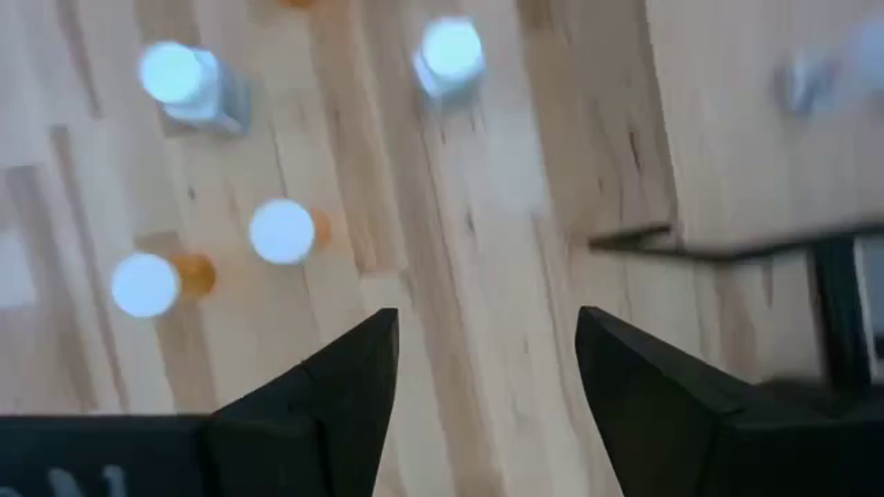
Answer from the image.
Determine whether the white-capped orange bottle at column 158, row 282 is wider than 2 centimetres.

yes

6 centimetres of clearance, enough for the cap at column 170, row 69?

yes

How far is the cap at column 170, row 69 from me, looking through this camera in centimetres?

28.6 centimetres

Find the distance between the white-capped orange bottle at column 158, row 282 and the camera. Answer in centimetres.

31.0 centimetres

